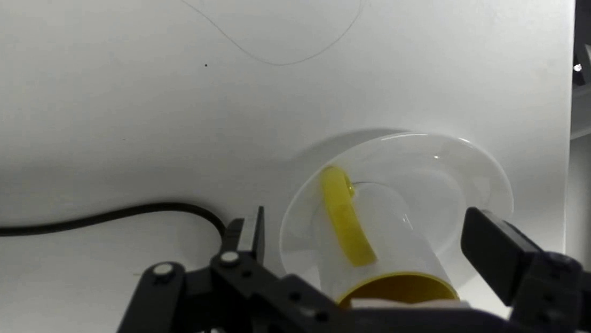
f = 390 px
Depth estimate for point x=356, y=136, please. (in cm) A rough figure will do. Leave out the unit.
28

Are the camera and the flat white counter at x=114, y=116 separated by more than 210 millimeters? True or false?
True.

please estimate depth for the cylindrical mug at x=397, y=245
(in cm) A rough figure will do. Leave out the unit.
23

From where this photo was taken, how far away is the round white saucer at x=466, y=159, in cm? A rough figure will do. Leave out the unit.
29

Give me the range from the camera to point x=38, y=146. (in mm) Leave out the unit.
264

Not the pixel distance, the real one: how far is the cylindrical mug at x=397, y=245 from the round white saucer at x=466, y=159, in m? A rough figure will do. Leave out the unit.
0.10

